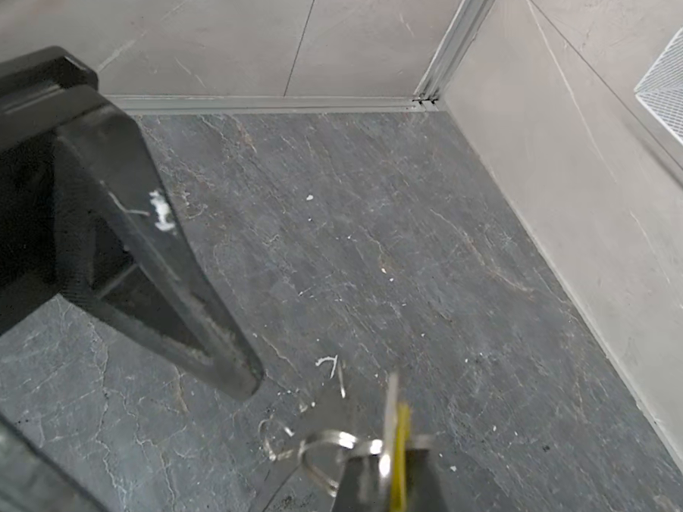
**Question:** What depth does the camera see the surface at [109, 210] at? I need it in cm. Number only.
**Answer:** 14.0

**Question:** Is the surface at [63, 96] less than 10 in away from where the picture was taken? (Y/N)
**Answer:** Y

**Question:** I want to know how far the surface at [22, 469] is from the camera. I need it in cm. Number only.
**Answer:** 10.7

